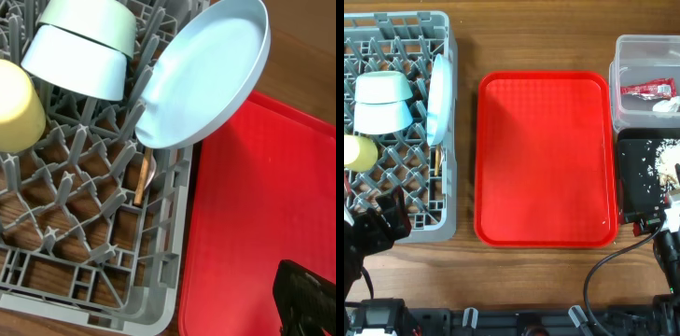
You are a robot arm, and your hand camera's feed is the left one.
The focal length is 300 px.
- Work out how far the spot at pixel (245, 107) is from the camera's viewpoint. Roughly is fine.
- 52 cm from the camera.
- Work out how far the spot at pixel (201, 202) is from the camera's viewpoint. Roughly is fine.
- 42 cm from the camera.
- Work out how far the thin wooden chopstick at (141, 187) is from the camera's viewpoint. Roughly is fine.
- 35 cm from the camera.
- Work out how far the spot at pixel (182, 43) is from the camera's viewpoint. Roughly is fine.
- 39 cm from the camera.
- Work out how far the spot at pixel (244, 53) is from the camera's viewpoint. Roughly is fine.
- 31 cm from the camera.
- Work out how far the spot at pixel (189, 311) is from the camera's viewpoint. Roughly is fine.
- 36 cm from the camera.
